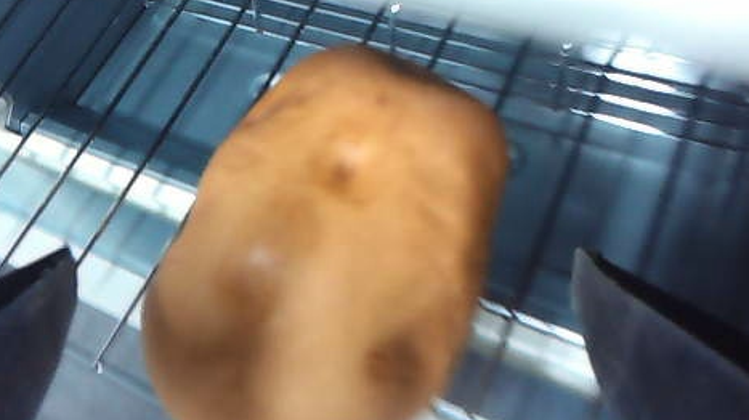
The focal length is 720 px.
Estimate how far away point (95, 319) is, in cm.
28.0
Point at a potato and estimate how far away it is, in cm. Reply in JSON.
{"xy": [326, 258], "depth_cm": 11.7}
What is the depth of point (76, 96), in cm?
30.3
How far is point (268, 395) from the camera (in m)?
0.115
